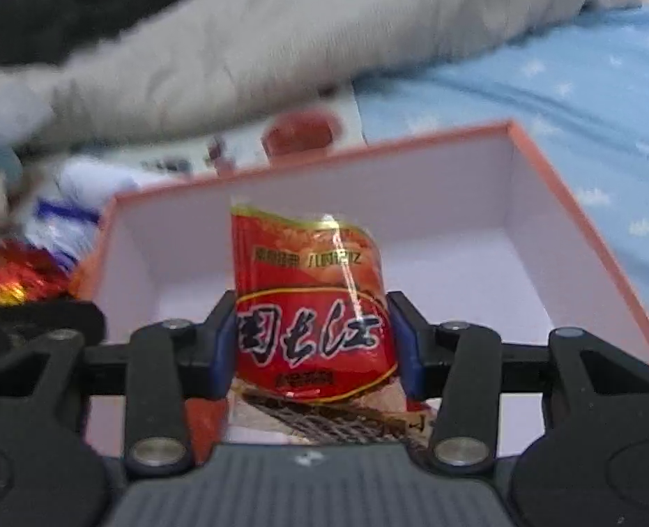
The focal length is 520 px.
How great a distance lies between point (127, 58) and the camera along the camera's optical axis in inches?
24.44

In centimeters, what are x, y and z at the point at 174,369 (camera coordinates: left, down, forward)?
(2.4, 1.8, 8.1)

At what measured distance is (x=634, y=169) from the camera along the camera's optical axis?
18.86 inches

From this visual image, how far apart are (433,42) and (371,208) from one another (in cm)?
31.6

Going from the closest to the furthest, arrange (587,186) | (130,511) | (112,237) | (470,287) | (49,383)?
(130,511) < (49,383) < (112,237) < (470,287) < (587,186)

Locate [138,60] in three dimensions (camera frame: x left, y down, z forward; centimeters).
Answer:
(25.1, -26.6, 62.3)

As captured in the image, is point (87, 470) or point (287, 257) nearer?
point (87, 470)

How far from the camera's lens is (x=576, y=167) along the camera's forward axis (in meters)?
0.50

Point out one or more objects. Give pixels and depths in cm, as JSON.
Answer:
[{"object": "red snack bag", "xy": [311, 299], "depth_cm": 12.7}]

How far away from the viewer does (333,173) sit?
40.3 centimetres

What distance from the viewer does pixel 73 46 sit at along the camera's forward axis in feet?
2.16

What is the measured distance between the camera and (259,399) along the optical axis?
12.3 cm

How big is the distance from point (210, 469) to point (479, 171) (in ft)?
1.31

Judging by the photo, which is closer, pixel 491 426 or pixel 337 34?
pixel 491 426

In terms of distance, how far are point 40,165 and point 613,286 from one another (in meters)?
0.69

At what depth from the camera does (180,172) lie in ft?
1.91

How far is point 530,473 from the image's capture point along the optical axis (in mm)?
55
